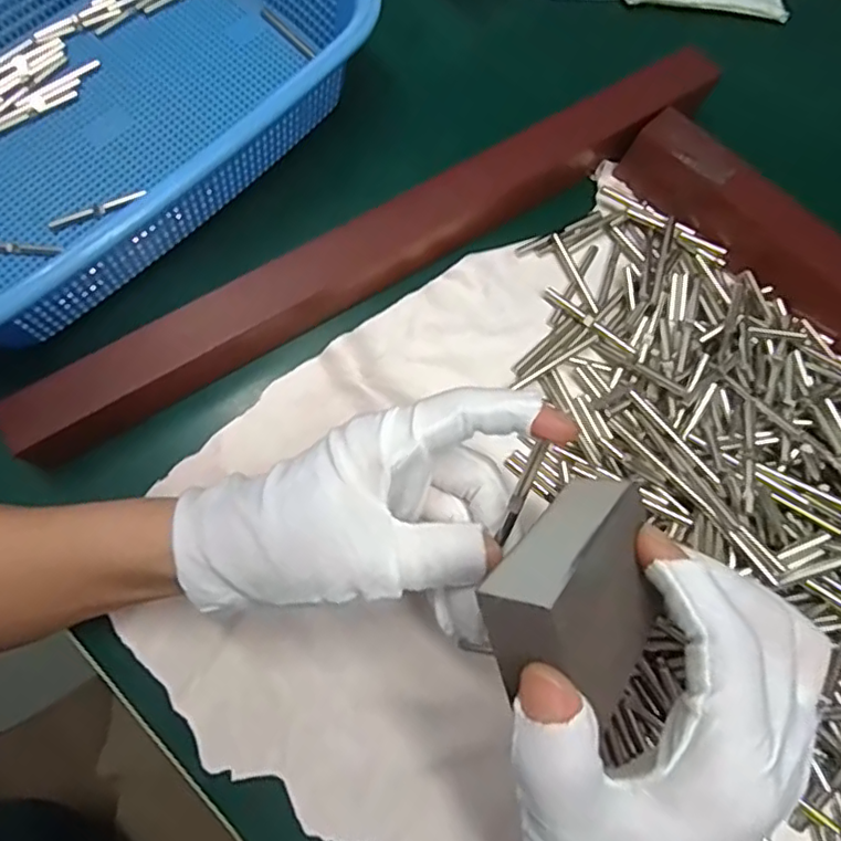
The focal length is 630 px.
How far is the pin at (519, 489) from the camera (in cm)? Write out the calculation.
Edges: (544, 441), (498, 546)
Physical size: about 4.0 cm
Size in pixels = sqrt((544 - 498)^2 + (546 - 441)^2) = 115 px
Depth = focal length * physical size / size in pixels = 630 * 4.0 / 115 = 21.9 cm
